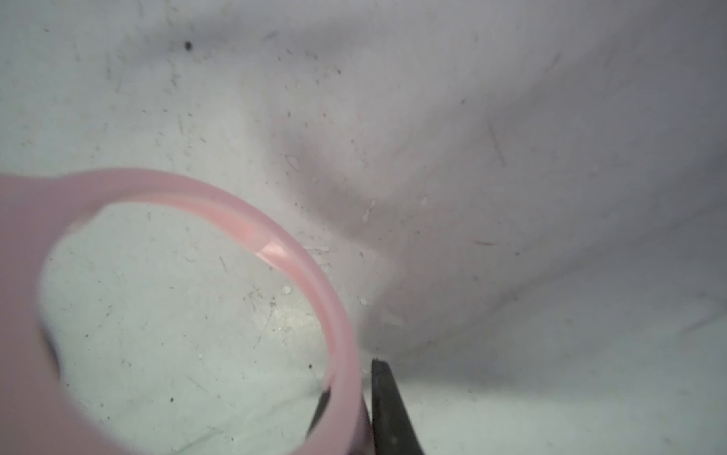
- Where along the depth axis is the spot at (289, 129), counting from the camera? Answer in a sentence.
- Relative to the camera, the spot at (289, 129) sits at a depth of 9.8cm.
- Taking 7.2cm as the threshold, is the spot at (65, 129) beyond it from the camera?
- Yes.
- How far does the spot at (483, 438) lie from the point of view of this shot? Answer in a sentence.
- The photo places the spot at (483, 438) at a depth of 10.8cm.
